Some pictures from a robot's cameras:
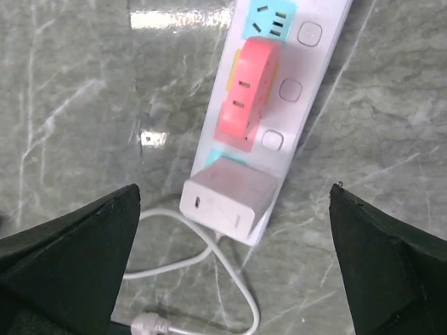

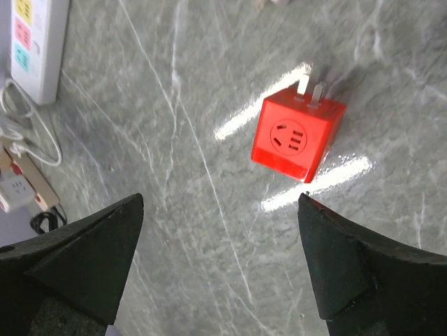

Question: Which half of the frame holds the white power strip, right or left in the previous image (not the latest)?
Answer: right

